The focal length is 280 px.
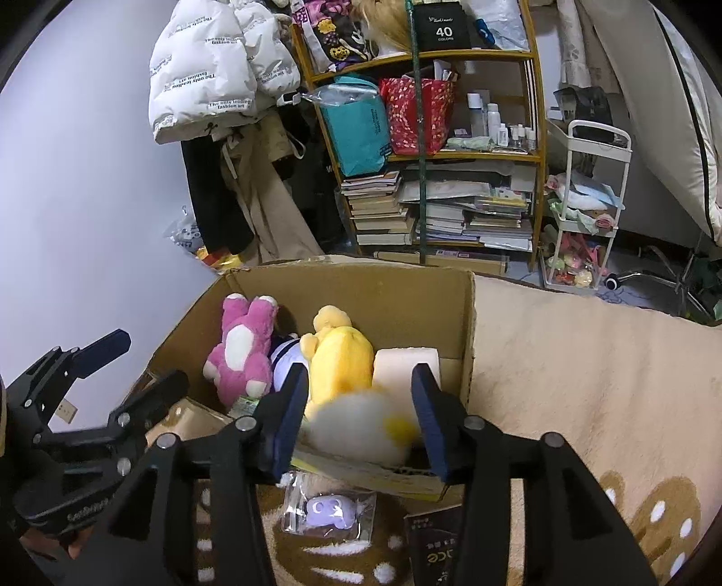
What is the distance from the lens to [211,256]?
3.096 ft

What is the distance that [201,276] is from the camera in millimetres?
1092

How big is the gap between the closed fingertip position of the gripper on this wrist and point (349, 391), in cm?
5.9

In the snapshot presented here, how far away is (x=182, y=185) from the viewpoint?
0.899 m

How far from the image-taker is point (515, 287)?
1.037 feet

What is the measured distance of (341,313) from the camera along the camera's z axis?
0.742 feet

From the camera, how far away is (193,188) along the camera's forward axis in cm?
76.7

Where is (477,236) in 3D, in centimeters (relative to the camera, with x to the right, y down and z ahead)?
(40.9, -21.7, 89.1)

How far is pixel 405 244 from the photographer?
3.278 ft

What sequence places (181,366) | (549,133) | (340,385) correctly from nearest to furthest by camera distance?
(340,385), (181,366), (549,133)

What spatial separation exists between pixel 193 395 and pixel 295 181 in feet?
2.951

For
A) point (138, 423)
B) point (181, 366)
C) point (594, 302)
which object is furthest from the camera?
point (594, 302)

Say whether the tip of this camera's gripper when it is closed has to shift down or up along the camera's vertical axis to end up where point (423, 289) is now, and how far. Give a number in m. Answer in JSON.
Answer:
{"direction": "up", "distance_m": 0.044}

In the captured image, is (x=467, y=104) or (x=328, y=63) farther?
(x=467, y=104)

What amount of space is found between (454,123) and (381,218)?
44.3 centimetres

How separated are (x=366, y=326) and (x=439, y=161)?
2.454 ft

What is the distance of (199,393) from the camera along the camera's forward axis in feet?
0.773

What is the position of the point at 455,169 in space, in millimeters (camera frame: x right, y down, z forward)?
(309, -416, 787)

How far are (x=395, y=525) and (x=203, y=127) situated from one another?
0.878 metres

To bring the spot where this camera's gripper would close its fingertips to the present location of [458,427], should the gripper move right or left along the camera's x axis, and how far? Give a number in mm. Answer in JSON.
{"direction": "right", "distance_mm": 30}

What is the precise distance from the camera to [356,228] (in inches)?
40.11

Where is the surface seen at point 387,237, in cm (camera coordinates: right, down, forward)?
(10.4, -22.3, 99.6)

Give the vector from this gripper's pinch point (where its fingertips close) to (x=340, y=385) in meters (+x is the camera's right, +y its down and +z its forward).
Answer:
(-0.014, 0.023, 0.054)

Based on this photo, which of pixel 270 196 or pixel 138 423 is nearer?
pixel 138 423

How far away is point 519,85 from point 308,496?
1167mm

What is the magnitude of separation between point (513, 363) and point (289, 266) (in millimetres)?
232
